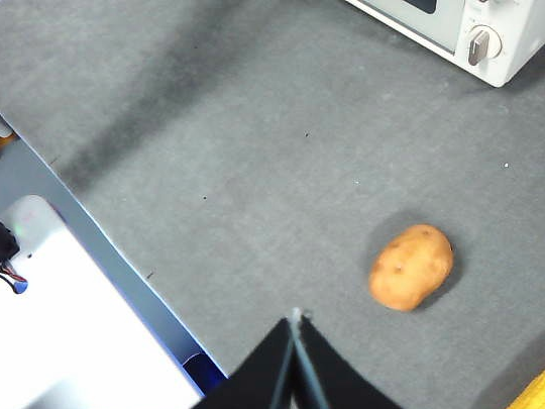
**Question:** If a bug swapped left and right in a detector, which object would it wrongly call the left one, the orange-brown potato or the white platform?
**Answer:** the orange-brown potato

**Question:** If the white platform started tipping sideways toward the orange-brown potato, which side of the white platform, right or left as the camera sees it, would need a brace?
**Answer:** right

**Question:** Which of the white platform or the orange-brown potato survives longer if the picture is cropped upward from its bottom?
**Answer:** the orange-brown potato

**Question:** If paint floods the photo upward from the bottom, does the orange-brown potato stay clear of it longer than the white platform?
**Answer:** yes

